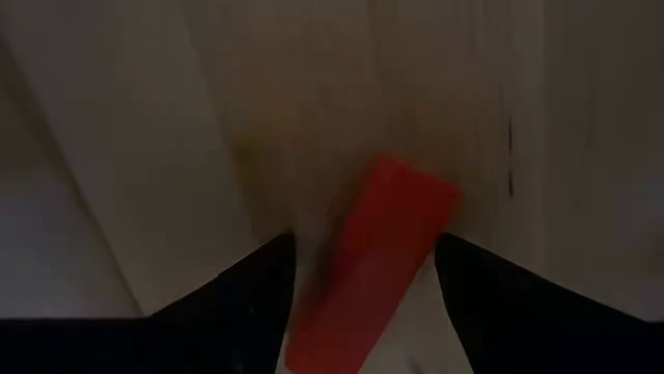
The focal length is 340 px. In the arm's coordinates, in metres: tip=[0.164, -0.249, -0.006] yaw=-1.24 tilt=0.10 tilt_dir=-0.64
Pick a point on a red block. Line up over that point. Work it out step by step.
Red block: at (375, 259)
Spot straight below the gripper: (365, 248)
Error right in the picture ≈ 0.003 m
Error up in the picture ≈ -0.004 m
Picture right, in the arm's axes = (cos(yaw), sin(yaw)) = (cos(-1.24), sin(-1.24)) = (0.325, -0.946)
Picture up, in the arm's axes = (-sin(yaw), cos(yaw)) = (0.946, 0.325)
Move = error right × picture right + error up × picture up = 0.003 × (0.325, -0.946) + (-0.004) × (0.946, 0.325) = (-0.003, -0.004) m
Target = tip + move = (0.164, -0.249) + (-0.003, -0.004) = (0.161, -0.253) m
Length of the move = √((-0.003)² + (-0.004)²) = 0.005 m
Already lined up (within 0.02 m)? 0.005 < 0.02, so yes
